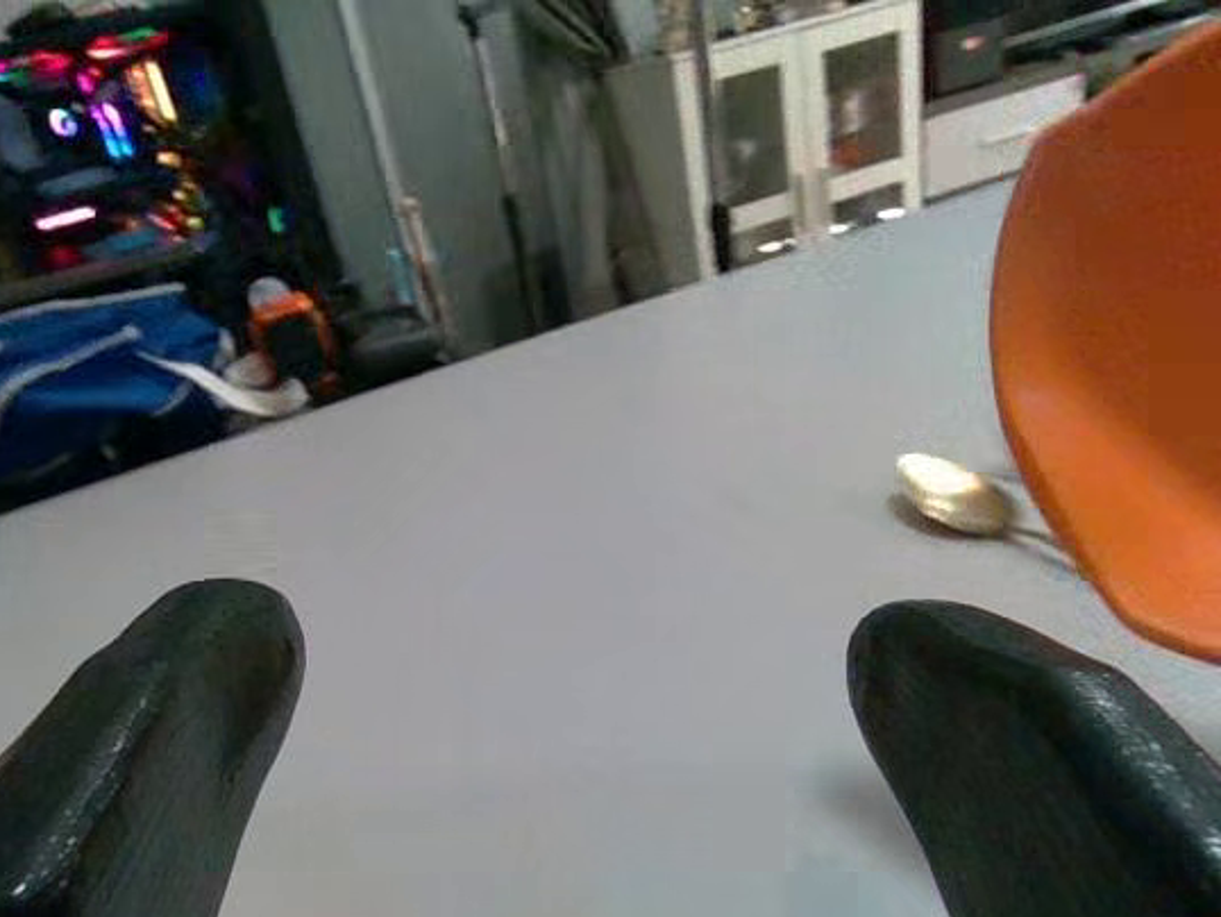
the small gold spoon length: 0.055 meters
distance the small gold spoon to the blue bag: 0.721 meters
